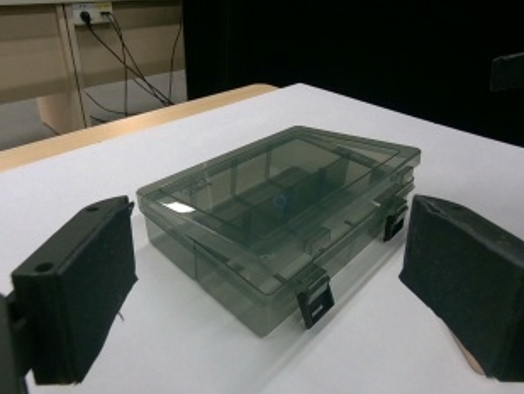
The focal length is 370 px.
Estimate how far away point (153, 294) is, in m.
0.254
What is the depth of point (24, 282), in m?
0.061
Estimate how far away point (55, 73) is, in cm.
155.8
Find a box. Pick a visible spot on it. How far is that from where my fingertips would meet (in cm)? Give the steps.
Where the fingertips would meet: pixel (272, 214), depth ≈ 11.4 cm
Box: pixel (263, 218), depth ≈ 29.2 cm
Forward = object depth - fingertip depth = 29.2 - 11.4 = 17.8 cm
Right of the fingertips ≈ 0.8 cm
Down from the fingertips ≈ 1.4 cm
Straight-line distance = √(forward² + right² + down²) = √(17.8² + 0.8² + 1.4²) = 17.9 cm
